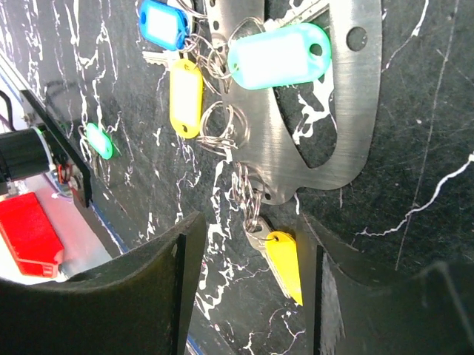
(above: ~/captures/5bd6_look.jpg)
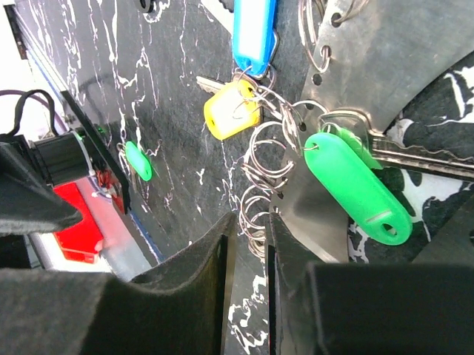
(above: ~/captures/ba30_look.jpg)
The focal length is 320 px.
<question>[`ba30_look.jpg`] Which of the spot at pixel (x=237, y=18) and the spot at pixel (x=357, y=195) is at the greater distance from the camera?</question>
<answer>spot at pixel (x=237, y=18)</answer>
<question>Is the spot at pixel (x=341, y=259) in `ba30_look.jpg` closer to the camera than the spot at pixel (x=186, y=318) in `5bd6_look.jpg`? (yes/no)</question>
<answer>No.</answer>
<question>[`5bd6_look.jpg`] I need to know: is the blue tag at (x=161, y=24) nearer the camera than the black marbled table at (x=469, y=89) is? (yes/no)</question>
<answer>No.</answer>
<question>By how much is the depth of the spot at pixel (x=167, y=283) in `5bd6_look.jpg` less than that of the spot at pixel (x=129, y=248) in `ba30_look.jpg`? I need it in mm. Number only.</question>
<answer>434</answer>
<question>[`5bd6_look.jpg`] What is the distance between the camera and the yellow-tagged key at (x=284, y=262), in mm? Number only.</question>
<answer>173</answer>
